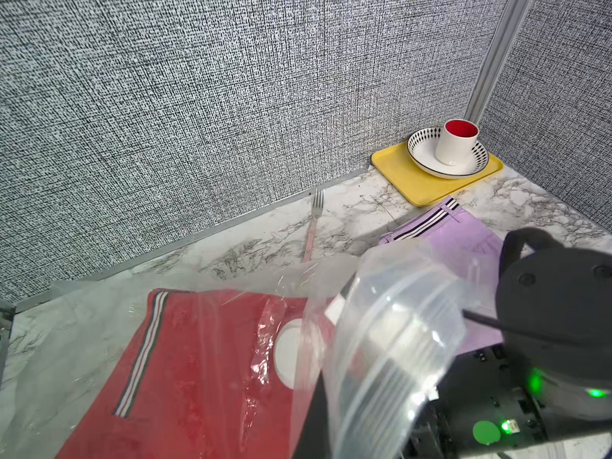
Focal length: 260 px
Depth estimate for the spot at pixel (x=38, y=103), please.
38.0 centimetres from the camera.
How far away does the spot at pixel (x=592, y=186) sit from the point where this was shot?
About 54.2 centimetres.
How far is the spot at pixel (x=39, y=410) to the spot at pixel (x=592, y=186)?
Around 110.6 centimetres.
